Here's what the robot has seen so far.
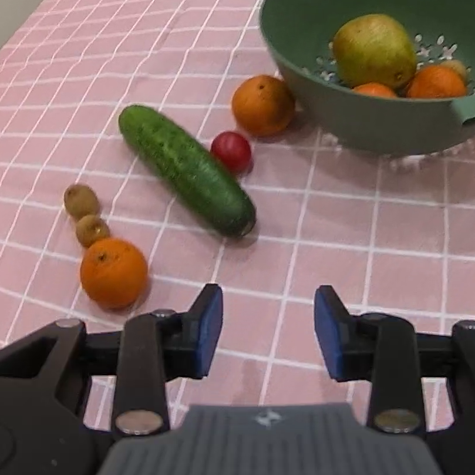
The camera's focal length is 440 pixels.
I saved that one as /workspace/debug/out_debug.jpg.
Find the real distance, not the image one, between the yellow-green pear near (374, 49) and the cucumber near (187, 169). ~15.4 cm
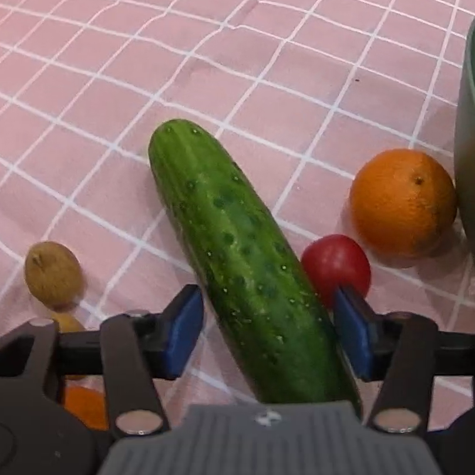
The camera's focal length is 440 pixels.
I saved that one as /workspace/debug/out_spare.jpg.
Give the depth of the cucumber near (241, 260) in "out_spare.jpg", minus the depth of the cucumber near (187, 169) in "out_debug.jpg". -12.9 cm
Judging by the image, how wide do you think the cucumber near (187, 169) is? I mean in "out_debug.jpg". ~3.6 cm
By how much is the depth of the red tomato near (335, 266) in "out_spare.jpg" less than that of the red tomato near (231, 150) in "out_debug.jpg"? 13.8 cm
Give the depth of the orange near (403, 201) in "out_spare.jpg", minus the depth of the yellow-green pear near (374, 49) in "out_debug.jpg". -12.5 cm
